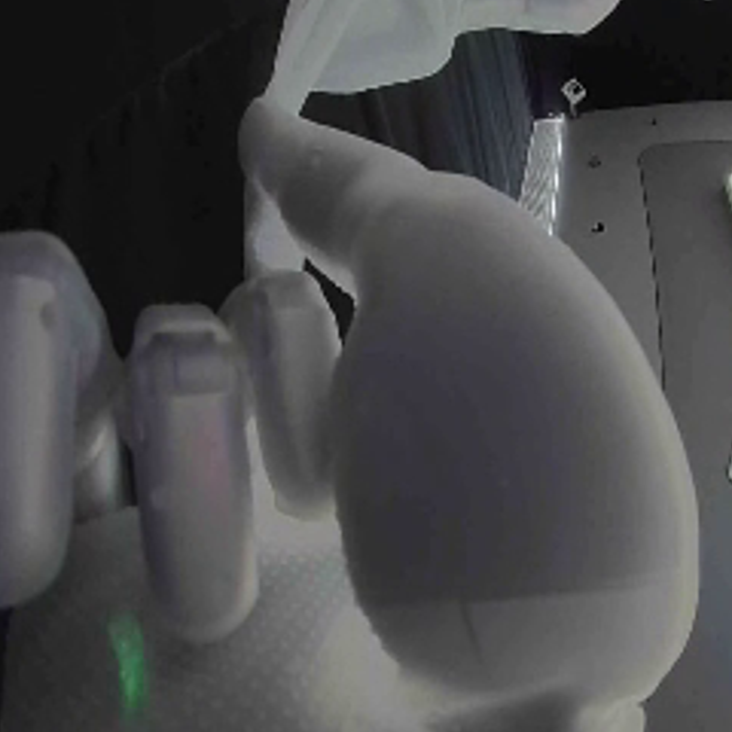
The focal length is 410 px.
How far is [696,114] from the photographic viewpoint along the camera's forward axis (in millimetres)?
1987

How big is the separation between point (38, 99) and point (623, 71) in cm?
313.7

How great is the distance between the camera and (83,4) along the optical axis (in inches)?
13.33

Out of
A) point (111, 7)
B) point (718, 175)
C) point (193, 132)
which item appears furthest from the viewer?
point (718, 175)

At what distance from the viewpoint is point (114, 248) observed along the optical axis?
17.12 inches

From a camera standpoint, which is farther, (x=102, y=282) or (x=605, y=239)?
(x=605, y=239)

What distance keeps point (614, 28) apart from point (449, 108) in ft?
5.872

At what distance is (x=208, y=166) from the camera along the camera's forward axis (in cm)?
53.3

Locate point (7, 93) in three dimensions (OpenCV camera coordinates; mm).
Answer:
(-391, -216, 294)

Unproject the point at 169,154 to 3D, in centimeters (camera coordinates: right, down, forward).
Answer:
(-26.7, -22.1, 48.0)

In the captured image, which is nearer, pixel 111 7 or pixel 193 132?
pixel 111 7

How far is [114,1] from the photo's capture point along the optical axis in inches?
14.51

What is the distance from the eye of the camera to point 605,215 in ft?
6.574

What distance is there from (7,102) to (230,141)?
0.324 m

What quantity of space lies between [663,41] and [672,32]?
0.082m

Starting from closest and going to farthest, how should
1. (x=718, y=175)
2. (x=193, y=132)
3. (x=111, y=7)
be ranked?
(x=111, y=7) < (x=193, y=132) < (x=718, y=175)

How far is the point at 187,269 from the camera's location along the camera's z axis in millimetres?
526

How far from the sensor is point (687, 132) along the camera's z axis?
1.964 metres

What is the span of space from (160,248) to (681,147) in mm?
2802

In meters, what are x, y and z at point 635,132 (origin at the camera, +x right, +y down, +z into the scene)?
(1.824, -1.157, 2.196)

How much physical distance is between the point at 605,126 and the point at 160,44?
2.914 metres

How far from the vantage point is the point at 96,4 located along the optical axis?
0.351 meters

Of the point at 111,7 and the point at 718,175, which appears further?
the point at 718,175
